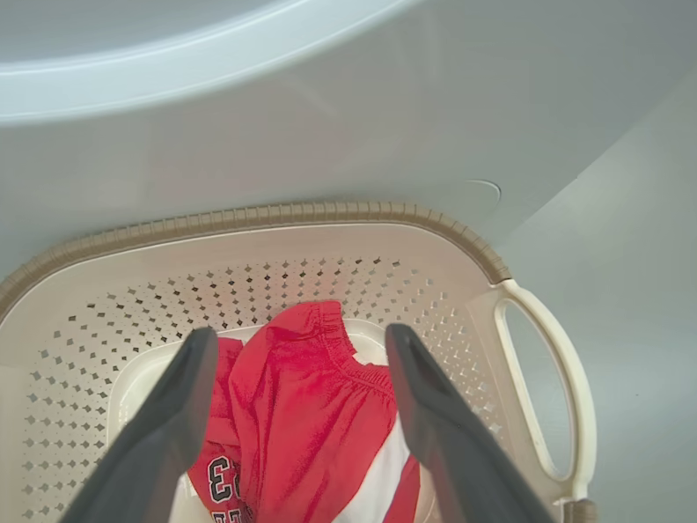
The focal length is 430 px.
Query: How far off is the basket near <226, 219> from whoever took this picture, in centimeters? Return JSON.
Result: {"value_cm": 20.7}
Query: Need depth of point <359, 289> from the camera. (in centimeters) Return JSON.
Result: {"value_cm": 28.8}
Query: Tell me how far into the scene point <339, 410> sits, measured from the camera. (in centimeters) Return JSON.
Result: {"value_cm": 25.0}
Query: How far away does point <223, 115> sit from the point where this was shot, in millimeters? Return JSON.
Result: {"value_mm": 150}
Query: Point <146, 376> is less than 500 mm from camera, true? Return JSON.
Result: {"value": true}
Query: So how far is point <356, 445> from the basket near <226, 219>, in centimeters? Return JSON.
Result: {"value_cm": 14.2}
